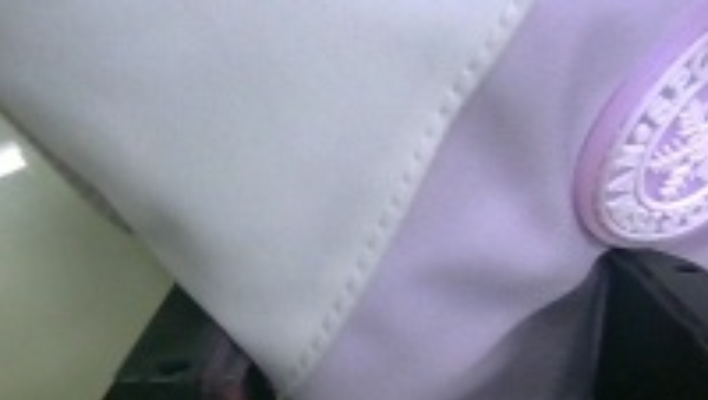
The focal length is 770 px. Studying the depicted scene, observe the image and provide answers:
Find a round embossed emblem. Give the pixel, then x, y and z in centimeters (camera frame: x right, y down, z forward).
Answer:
(681, 125), at (3.4, -0.8, 8.1)

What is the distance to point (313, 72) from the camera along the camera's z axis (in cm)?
7.4

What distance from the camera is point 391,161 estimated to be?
0.08 meters

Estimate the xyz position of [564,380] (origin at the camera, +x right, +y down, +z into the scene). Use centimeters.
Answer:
(2.4, 2.0, 8.4)

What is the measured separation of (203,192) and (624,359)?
46mm

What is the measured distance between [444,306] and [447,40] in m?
0.03

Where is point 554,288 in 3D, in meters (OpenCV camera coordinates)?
(0.021, 0.009, 0.080)

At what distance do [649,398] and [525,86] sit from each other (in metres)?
0.03

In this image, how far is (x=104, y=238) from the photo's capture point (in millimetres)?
132

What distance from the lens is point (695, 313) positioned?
6.8 cm

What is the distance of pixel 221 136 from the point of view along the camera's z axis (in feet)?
0.25

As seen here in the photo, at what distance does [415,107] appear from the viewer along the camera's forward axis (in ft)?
0.25

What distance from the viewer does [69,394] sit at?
124mm

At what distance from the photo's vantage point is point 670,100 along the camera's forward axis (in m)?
0.08
